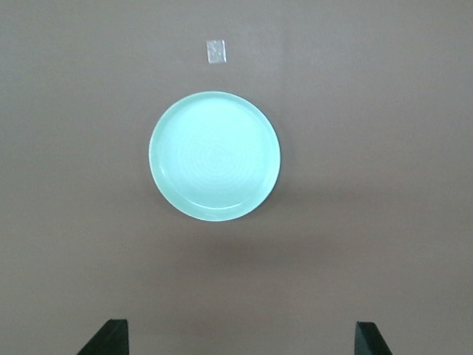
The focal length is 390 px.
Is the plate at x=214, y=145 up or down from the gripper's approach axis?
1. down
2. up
2. up
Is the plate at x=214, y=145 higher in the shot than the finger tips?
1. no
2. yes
2. yes
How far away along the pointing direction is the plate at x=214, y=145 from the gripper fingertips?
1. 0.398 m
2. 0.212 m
1. 0.398 m
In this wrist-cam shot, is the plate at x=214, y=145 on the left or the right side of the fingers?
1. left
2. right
1. left
